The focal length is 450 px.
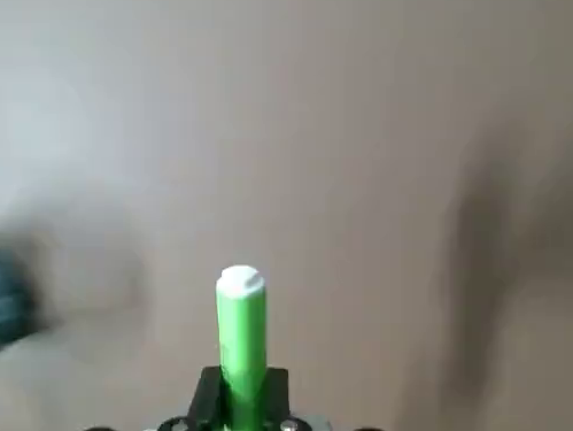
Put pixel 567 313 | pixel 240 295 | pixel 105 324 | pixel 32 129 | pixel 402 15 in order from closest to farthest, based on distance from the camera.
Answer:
pixel 240 295 < pixel 402 15 < pixel 567 313 < pixel 32 129 < pixel 105 324

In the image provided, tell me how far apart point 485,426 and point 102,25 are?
0.274m

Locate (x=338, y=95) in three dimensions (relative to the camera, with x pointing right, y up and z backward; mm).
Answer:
(22, 51, -194)

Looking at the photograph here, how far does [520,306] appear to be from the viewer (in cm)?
20.3

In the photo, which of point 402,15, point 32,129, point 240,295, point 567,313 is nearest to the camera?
point 240,295

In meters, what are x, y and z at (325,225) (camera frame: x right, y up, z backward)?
(0.018, -0.005, -0.214)

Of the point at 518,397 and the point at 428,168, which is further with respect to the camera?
the point at 518,397

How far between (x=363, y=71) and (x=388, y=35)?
17mm

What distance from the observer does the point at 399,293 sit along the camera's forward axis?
0.707 ft

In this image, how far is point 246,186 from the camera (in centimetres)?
21.7

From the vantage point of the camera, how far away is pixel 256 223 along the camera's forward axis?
0.728 feet

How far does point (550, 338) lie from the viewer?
0.671 feet

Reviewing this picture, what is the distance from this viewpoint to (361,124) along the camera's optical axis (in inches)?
7.69

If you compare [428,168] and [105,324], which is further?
[105,324]

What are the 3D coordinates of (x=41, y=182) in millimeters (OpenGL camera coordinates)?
(-138, 19, -245)

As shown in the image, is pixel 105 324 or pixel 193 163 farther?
pixel 105 324

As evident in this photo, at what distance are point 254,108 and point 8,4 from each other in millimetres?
134

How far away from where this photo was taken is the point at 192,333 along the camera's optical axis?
0.254 m

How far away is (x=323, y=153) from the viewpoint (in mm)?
203

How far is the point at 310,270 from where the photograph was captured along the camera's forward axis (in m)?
0.223

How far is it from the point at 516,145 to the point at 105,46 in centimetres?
18.9

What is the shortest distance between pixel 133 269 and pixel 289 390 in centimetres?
11.2

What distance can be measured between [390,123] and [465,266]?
0.073 m
